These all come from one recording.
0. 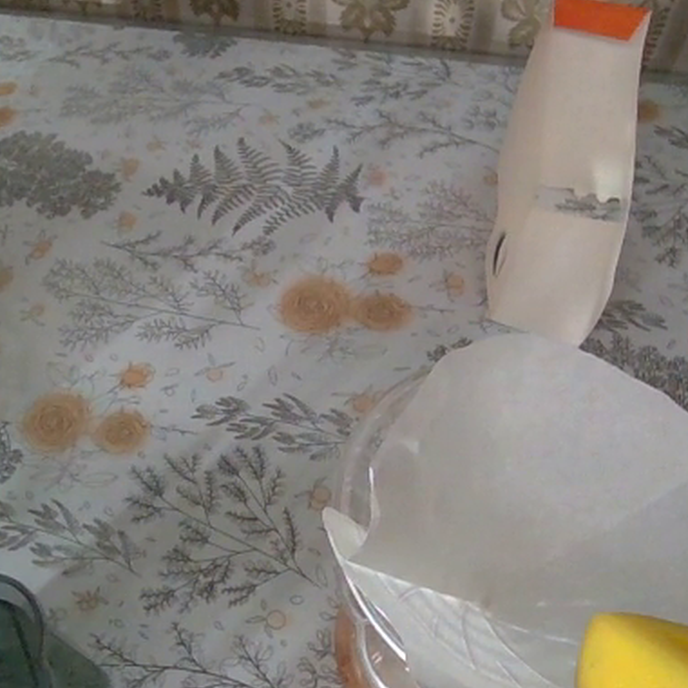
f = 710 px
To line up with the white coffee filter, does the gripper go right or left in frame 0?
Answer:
right
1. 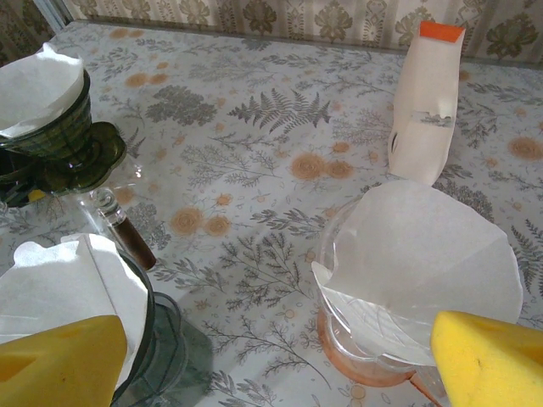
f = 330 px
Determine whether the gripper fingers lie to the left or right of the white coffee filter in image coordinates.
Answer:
left
